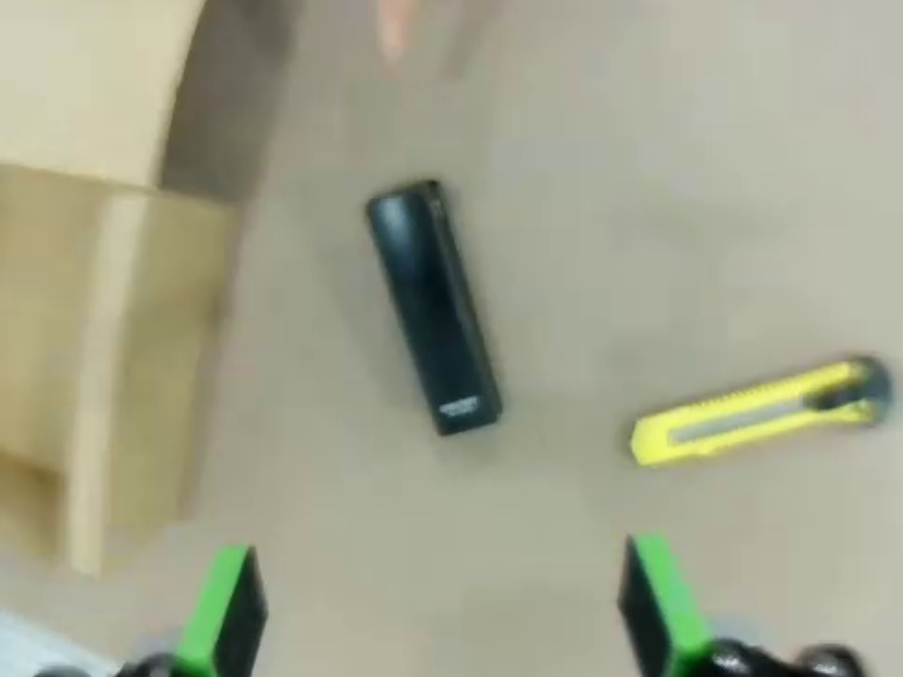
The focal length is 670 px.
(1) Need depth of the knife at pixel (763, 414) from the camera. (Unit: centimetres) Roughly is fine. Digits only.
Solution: 31
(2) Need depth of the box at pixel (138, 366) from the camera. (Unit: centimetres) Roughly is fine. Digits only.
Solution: 28
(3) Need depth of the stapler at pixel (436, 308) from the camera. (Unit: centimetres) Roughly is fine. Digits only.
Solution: 28
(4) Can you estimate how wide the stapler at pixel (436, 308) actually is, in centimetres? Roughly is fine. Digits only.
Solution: 3
